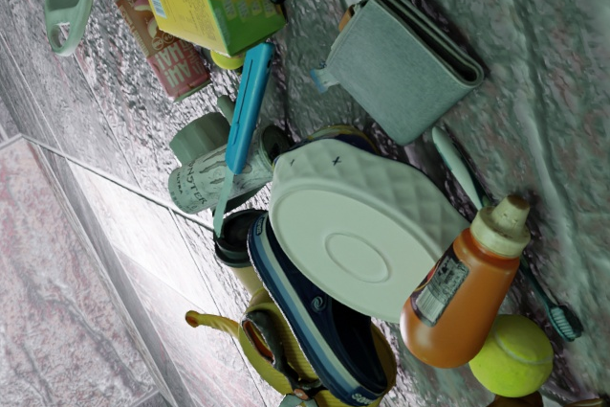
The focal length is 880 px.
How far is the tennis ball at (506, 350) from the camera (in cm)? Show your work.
Edges: (535, 323), (493, 394)
Actual span ≈ 6.6 cm
Span in pixels = √((535 − 493)² + (394 − 323)²) = 82 px
Depth = focal length × actual span ÷ span in pixels = 880 × 6.6 ÷ 82 = 70.8 cm
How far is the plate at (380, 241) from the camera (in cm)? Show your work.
Edges: (277, 159), (429, 272)
Actual span ≈ 16.4 cm
Span in pixels = √((429 − 277)² + (272 − 159)²) = 189 px
Depth = focal length × actual span ÷ span in pixels = 880 × 16.4 ÷ 189 = 76.4 cm
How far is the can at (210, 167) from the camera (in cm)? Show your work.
Edges: (173, 202), (293, 142)
Actual span ≈ 14.7 cm
Span in pixels = √((293 − 173)² + (202 − 142)²) = 134 px
Depth = focal length × actual span ÷ span in pixels = 880 × 14.7 ÷ 134 = 96.5 cm
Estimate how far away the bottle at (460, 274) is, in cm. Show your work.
Edges: (529, 204), (412, 354)
Actual span ≈ 14.2 cm
Span in pixels = √((529 − 412)² + (354 − 204)²) = 190 px
Depth = focal length × actual span ÷ span in pixels = 880 × 14.2 ÷ 190 = 65.8 cm
